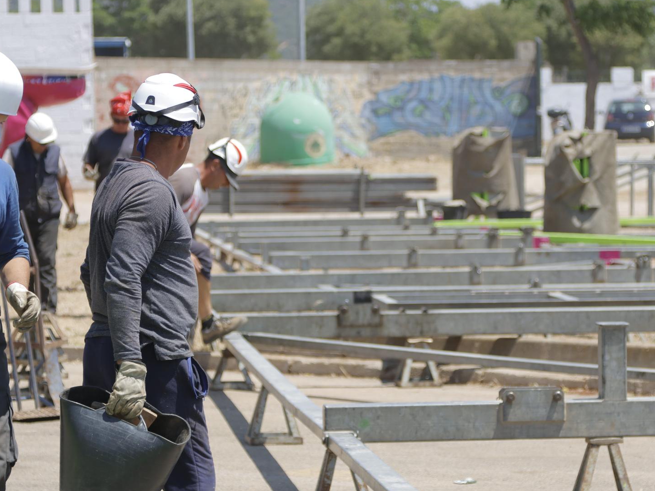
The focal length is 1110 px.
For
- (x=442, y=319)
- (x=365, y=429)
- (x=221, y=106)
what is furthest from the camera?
(x=221, y=106)

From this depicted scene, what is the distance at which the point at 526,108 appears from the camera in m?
35.4

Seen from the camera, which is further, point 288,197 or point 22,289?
point 288,197

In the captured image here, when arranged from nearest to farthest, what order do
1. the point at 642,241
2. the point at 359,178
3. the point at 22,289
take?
the point at 22,289 < the point at 642,241 < the point at 359,178

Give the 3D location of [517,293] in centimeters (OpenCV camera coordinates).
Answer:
(139, 35, 807)

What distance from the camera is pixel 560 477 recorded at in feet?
17.2

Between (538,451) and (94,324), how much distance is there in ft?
10.5

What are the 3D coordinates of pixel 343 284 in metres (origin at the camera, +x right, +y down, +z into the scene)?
(0.13, 0.32, 9.10)

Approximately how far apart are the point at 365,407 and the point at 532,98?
32.1m

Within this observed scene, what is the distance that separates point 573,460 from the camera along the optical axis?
5.66 meters

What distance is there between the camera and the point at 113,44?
150 ft

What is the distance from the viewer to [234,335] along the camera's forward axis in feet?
22.6

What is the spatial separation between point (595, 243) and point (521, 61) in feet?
76.8

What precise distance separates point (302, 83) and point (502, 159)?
18.4 meters

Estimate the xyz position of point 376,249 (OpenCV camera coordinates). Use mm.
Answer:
(545, 41, 12403)

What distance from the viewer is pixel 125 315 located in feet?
10.4

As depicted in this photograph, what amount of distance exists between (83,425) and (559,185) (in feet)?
38.0

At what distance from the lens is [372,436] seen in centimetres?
446

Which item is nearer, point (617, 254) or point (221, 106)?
point (617, 254)

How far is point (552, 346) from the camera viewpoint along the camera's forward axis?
303 inches

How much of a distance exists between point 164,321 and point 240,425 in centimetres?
311

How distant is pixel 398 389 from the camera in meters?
7.48
